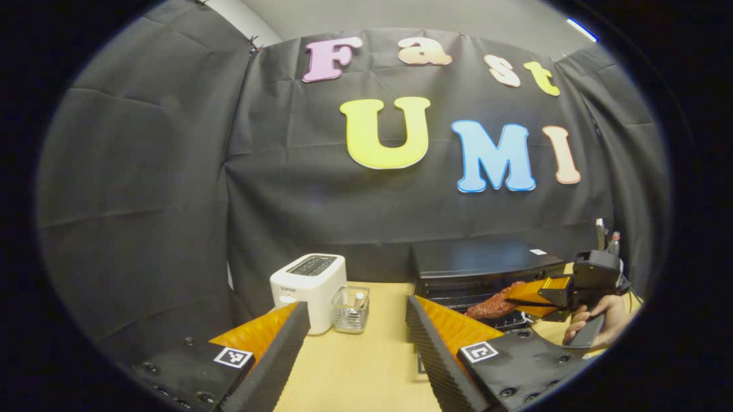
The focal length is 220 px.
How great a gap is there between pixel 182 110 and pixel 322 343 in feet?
3.081

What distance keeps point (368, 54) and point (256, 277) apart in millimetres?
1260

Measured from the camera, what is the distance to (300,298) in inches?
15.34

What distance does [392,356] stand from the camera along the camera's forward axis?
1.121 feet

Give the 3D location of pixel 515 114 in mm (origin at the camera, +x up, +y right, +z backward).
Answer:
(476, 707, -723)

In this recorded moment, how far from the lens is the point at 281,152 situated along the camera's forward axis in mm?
778

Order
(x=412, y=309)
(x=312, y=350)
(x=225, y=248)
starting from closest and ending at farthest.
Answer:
(x=412, y=309), (x=312, y=350), (x=225, y=248)

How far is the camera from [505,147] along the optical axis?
73.5cm

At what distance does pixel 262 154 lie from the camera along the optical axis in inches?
30.04

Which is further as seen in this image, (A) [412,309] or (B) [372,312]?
(B) [372,312]

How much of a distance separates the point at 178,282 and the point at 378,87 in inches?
44.46

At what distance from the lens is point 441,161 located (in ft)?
2.496

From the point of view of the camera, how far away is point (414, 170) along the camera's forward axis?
0.766 meters

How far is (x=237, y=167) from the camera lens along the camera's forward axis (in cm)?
72.7

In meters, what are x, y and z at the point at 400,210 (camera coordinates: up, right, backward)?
(-0.018, 0.123, -0.770)

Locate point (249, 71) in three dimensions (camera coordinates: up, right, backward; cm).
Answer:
(79.8, -58.9, -77.7)

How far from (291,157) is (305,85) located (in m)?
0.409

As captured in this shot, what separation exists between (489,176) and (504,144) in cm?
18.7

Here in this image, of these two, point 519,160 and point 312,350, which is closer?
point 312,350

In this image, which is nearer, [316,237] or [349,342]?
[349,342]

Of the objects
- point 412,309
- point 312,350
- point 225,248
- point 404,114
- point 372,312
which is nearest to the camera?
point 412,309

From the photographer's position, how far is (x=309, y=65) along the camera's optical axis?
0.810m

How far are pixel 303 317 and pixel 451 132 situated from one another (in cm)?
85.1
